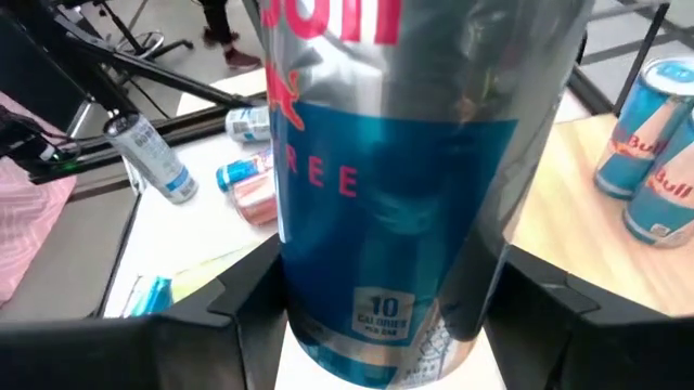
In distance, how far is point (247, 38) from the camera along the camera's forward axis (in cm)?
272.0

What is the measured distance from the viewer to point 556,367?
0.228ft

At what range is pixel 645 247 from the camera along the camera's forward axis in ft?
1.049

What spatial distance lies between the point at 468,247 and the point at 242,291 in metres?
0.044

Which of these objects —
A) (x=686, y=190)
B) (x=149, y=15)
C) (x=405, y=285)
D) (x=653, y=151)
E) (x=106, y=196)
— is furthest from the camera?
(x=149, y=15)

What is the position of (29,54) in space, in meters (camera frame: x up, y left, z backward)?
(1.060, 2.392, -2.640)

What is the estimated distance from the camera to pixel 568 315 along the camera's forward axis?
0.066m

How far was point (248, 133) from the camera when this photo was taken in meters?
0.596

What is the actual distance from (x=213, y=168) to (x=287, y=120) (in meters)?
0.598

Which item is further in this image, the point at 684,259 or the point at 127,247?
the point at 127,247

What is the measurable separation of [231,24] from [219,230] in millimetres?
2960

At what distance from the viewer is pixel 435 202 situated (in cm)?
6.0

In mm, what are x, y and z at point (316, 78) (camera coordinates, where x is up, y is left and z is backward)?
(19, 5, -57)

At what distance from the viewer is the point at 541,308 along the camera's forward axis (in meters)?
0.074

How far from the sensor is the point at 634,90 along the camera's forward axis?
0.290m

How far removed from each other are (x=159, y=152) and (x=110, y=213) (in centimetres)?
185.6

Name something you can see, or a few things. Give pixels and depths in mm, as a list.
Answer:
- can (402, 185): 59 mm

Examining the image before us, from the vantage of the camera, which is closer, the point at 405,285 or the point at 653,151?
the point at 405,285
